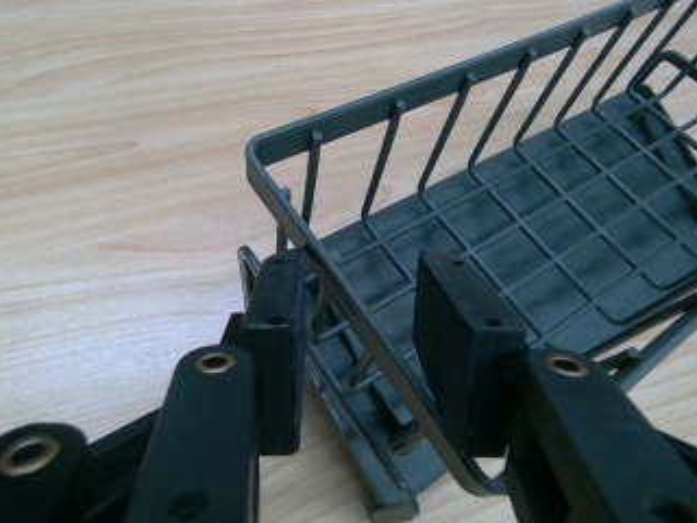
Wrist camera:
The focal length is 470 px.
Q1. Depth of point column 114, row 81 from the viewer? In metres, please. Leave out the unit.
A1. 0.25

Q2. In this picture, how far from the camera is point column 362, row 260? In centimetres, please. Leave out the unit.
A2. 18

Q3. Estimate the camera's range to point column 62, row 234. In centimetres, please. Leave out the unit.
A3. 20

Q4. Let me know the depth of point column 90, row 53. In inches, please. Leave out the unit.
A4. 10

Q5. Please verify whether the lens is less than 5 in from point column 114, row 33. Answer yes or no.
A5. No

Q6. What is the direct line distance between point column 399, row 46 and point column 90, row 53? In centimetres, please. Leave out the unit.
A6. 19

